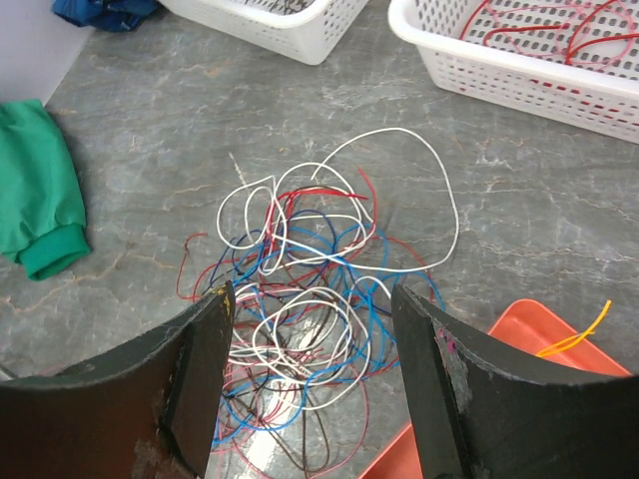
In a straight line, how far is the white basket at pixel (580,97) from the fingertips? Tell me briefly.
29.6cm away.
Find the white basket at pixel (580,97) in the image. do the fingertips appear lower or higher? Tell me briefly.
The fingertips are lower in the image.
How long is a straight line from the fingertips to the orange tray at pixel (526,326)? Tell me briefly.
About 25.1cm straight-line.
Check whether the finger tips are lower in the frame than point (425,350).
No.
